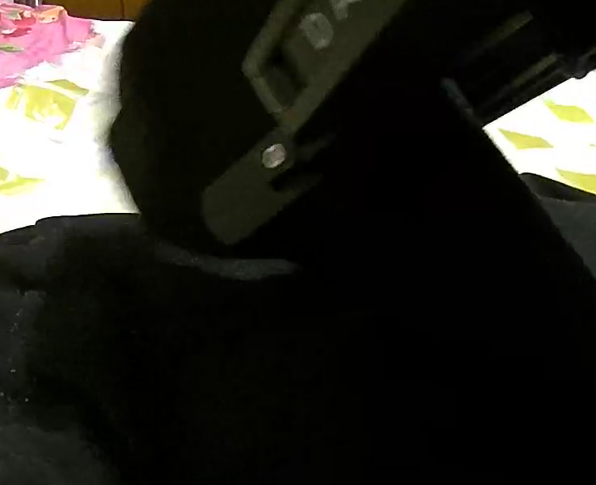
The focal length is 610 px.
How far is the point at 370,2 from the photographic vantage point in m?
0.086

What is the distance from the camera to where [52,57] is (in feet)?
2.784

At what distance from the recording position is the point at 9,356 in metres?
0.161

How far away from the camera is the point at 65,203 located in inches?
13.32

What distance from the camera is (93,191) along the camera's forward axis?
363mm

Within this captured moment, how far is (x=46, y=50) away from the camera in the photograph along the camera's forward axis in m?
0.921
